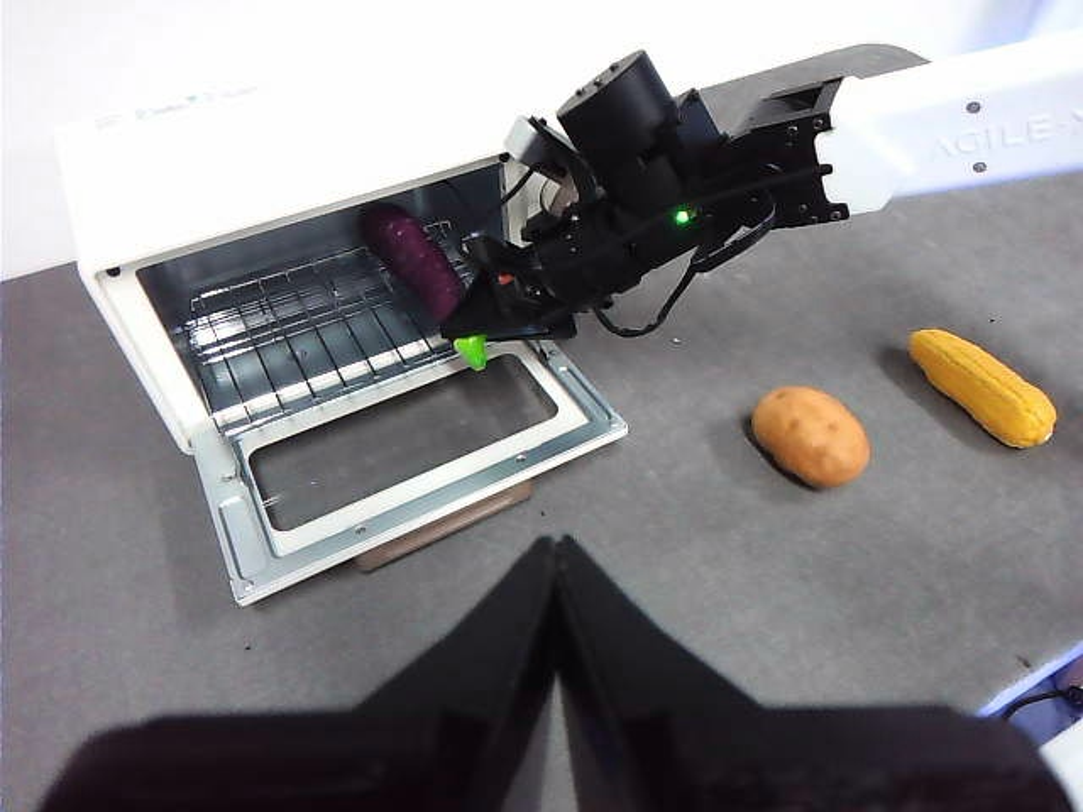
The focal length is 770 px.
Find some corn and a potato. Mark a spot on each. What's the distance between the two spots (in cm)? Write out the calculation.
Corn: at (1012, 410), depth ≈ 58.9 cm
Potato: at (802, 427), depth ≈ 55.8 cm
Offset in the image plane ≈ 17.0 cm
Depth offset = 58.9 - 55.8 = 3.1 cm
Straight-line distance = √(offset in the image plane² + depth offset²) = √(17.0² + 3.1²) = 17.3 cm
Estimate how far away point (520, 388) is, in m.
0.664
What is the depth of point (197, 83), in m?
0.758
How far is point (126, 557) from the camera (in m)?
0.555
